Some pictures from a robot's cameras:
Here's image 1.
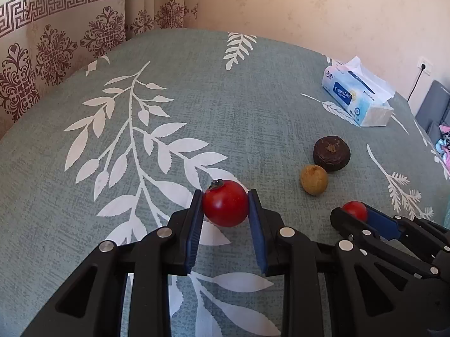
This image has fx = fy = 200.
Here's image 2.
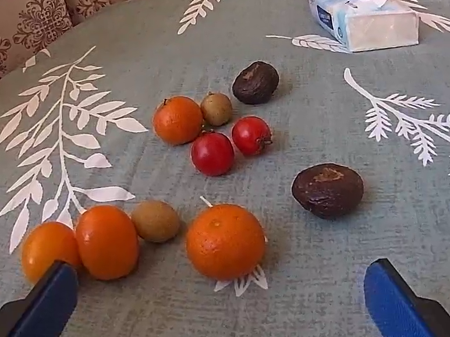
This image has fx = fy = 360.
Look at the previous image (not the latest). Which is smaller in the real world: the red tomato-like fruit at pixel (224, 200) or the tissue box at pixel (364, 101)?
The red tomato-like fruit
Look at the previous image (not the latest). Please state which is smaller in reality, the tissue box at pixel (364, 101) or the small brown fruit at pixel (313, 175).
The small brown fruit
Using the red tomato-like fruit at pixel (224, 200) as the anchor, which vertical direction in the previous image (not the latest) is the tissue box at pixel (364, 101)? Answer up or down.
Up
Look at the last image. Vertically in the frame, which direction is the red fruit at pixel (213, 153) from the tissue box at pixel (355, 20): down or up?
Down
